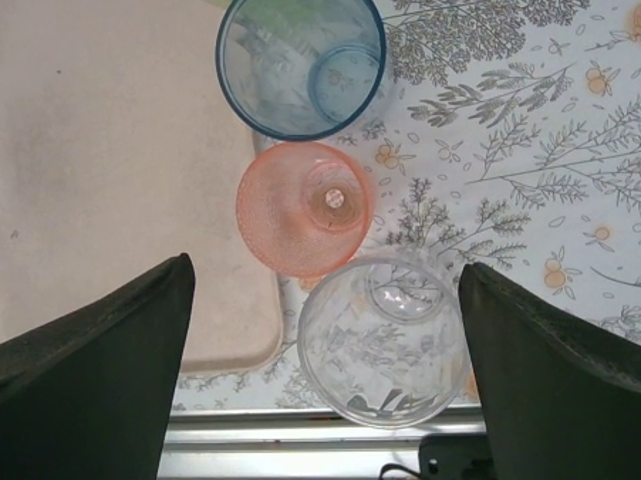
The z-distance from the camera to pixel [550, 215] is 0.372 metres.
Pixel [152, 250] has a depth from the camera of 0.442 metres.
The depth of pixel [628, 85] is 0.348 metres.
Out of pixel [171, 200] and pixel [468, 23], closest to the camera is pixel [468, 23].
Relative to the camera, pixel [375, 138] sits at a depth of 0.392 metres.
